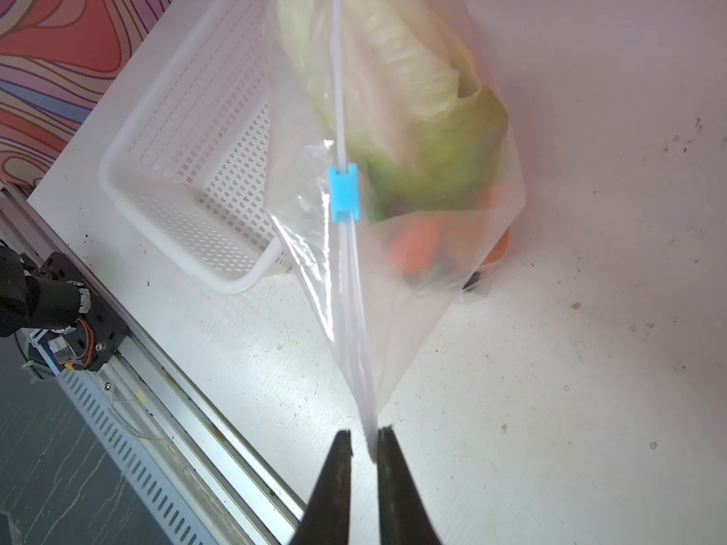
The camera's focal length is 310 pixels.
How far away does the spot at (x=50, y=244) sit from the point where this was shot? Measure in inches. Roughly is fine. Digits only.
19

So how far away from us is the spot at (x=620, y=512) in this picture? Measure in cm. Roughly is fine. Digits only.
27

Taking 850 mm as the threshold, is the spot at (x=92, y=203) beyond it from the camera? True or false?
false

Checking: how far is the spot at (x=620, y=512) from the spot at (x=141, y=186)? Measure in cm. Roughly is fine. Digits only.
59

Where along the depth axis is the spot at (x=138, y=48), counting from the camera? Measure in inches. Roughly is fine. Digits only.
22

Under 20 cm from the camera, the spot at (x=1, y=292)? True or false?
false

